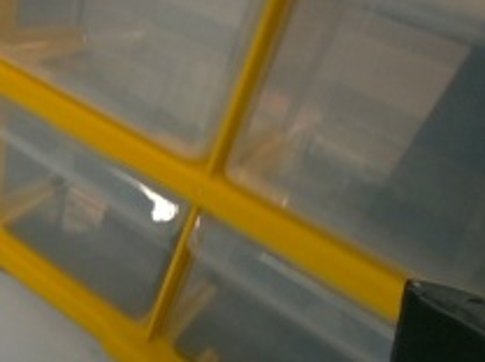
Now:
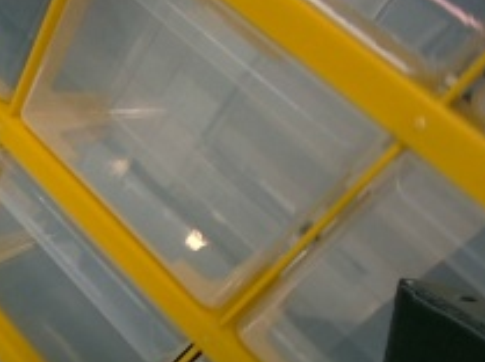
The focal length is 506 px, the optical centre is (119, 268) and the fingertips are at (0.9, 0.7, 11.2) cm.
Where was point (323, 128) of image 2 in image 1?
out of view
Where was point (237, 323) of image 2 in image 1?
[224, 166]
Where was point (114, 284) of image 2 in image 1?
[108, 174]
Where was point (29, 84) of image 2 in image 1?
out of view
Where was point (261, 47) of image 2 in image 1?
out of view
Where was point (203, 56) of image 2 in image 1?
out of view
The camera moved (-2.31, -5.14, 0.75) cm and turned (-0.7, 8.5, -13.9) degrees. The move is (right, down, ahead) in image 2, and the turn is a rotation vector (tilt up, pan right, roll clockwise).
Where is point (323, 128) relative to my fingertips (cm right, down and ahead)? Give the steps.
Match in image 1: out of view, so can't triangulate
Estimated depth ≈ 14.1 cm
Right of the camera = (x - centre x) · depth / focal length = (323 - 119) · 14.1 / 506 = 5.7 cm
Down from the camera = (y - centre y) · depth / focal length = (128 - 268) · 14.1 / 506 = -3.9 cm
From the fingertips = (right, down, depth) - fingertips = (5.7, -3.9, 14.1) - (0.9, 0.7, 11.2) = (4.8, -4.6, 2.9) cm
Between the fingers? no
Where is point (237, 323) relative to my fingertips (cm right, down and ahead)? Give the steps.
Match in image 1: (224, 166)
Lens distortion: small
With the camera's turn undone = (224, 166) rotated by (0.7, -8.5, 13.9) degrees = (170, 181)
Shift in y = 181 - 323 = -142 px
Pixels from centre = 181 - 268 = -87 px
Depth = (focal length · move down - pixels from centre · move ahead) / shift = (506 · (-5.14) - (-87) · 0.75) / (-142) = (-2600.84 - (-65.25)) / (-142) = -2535.59 / (-142) = 17.9 cm
Right of the camera = (x - centre x) · depth / focal length = (237 - 119) · 17.9 / 506 = 4.2 cm
Down from the camera = (y - centre y) · depth / focal length = (323 - 268) · 17.9 / 506 = 1.9 cm
From the fingertips = (right, down, depth) - fingertips = (4.2, 1.9, 17.9) - (0.9, 0.7, 11.2) = (3.3, 1.2, 6.7) cm
Between the fingers? no
